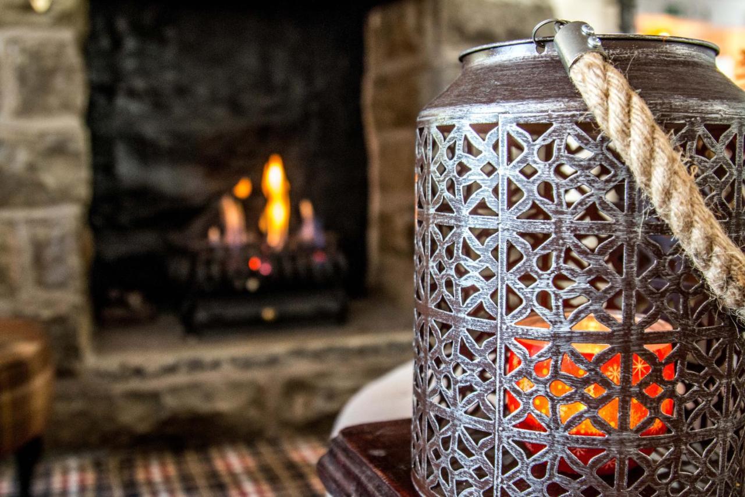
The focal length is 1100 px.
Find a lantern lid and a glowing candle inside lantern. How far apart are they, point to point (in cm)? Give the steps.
Lantern lid: pixel (603, 38), depth ~ 63.1 cm
Glowing candle inside lantern: pixel (591, 387), depth ~ 68.5 cm
Offset in the image plane ~ 20.6 cm
Depth offset = 68.5 - 63.1 = 5.4 cm
Distance = sqrt(offset in the image plane**2 + depth offset**2) = sqrt(20.6**2 + 5.4**2) = 21.3 cm
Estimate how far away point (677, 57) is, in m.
0.638
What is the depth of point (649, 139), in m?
0.591
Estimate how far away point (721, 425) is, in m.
0.656
